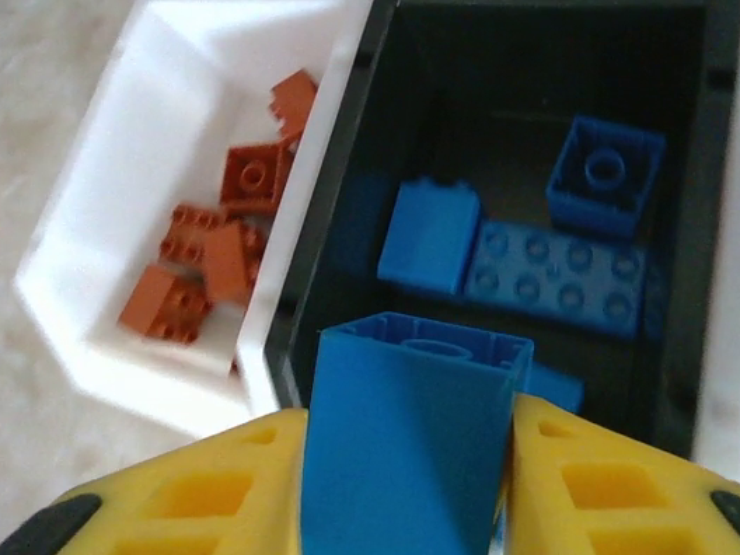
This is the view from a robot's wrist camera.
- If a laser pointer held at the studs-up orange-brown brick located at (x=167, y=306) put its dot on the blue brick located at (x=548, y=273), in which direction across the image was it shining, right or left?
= right
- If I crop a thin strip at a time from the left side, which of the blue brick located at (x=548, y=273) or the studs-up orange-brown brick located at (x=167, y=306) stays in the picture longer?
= the blue brick
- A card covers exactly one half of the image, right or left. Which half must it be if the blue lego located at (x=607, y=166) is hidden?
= right
